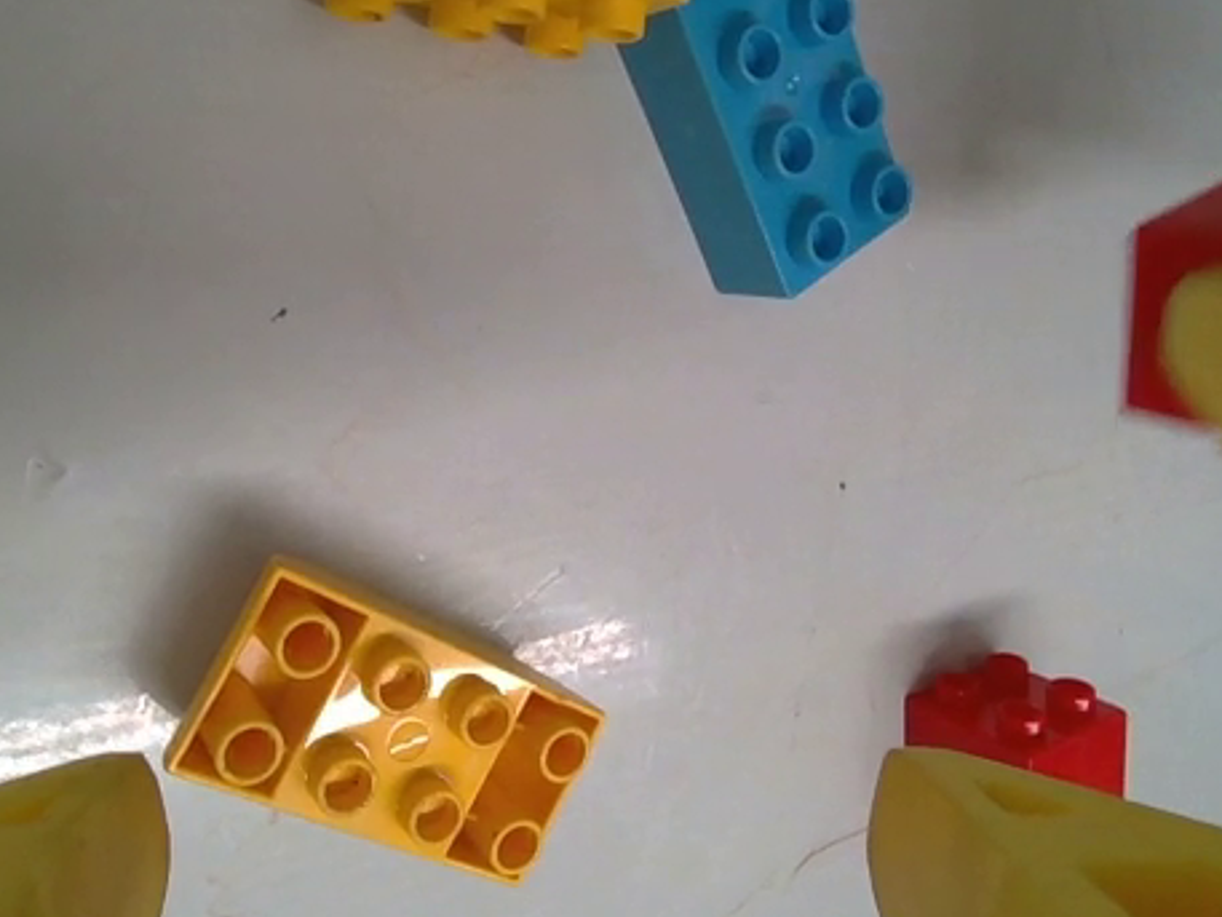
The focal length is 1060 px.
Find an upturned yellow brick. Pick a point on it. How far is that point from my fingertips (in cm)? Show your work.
Where the fingertips would meet: at (516, 806), depth ≈ 9.4 cm
Upturned yellow brick: at (386, 717), depth ≈ 15.5 cm
Forward = object depth - fingertip depth = 15.5 - 9.4 = 6.1 cm
Right of the fingertips ≈ -1.8 cm
Down from the fingertips ≈ 1.0 cm
Straight-line distance = √(forward² + right² + down²) = √(6.1² + (-1.8)² + 1.0²) = 6.4 cm
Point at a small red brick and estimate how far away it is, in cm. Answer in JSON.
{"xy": [1014, 725], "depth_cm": 21.4}
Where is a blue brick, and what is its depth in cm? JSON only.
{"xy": [792, 84], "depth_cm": 17.0}
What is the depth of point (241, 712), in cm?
14.3
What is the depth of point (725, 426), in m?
0.20
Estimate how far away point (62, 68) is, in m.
0.14
